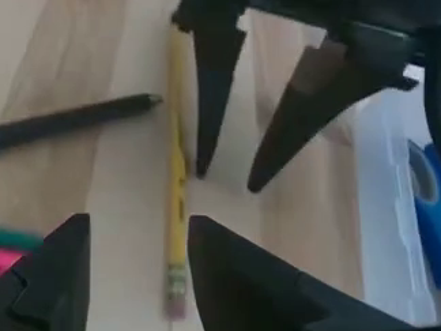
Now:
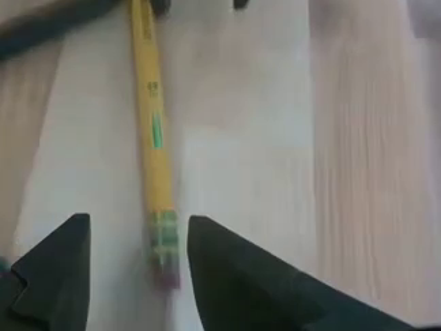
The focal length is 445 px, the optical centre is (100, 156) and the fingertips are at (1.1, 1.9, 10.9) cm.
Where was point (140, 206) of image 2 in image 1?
[163, 258]
